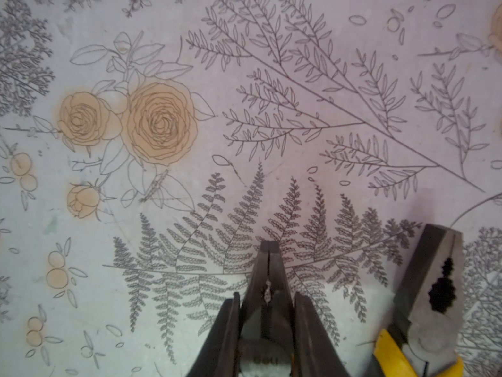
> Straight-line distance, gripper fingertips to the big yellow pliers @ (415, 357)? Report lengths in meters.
approx 0.070 m
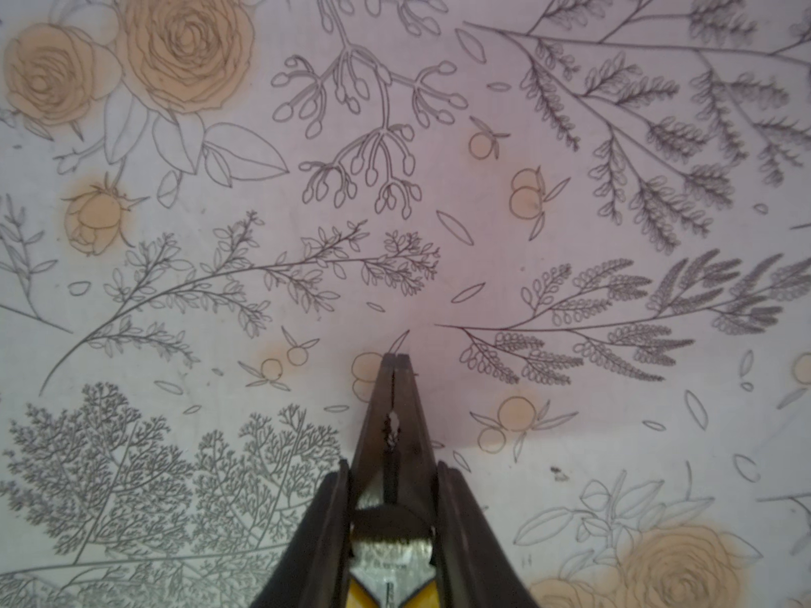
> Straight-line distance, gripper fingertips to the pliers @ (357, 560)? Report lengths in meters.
approx 0.017 m
